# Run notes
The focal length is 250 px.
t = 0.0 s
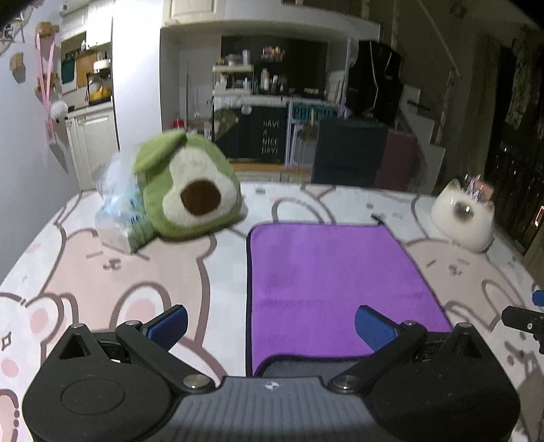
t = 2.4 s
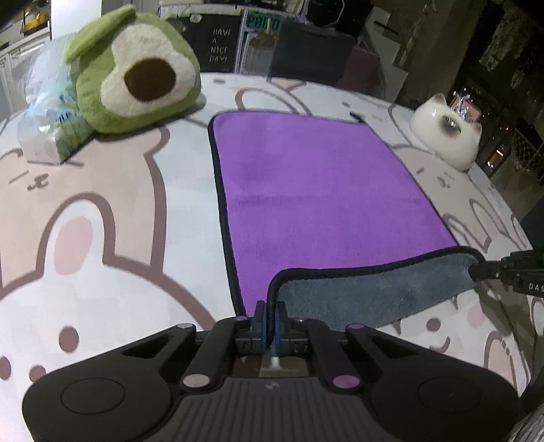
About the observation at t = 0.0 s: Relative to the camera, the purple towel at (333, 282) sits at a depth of 35.7 cm.
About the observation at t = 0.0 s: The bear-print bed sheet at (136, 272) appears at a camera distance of 35.1 cm.
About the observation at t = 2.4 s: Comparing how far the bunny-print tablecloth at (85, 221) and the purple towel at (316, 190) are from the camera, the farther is the purple towel.
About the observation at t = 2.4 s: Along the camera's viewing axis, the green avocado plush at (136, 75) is 21.7 cm out.
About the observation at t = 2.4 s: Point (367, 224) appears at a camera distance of 25.4 cm.
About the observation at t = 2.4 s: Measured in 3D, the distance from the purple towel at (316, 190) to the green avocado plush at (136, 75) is 25.7 cm.
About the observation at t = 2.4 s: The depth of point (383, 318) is 19.5 cm.
